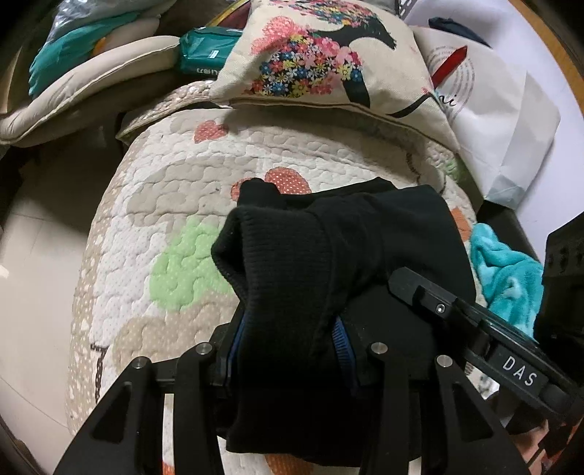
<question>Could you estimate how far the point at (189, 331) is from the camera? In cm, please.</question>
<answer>roughly 15.7 cm</answer>
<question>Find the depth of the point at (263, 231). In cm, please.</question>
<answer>roughly 9.9 cm</answer>
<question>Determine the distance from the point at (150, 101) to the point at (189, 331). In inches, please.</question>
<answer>roughly 13.6 in</answer>
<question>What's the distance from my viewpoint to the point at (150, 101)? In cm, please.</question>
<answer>roughly 25.0 cm</answer>
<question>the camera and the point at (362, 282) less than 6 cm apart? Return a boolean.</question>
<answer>false</answer>
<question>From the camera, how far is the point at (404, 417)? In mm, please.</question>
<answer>roughly 43 mm</answer>
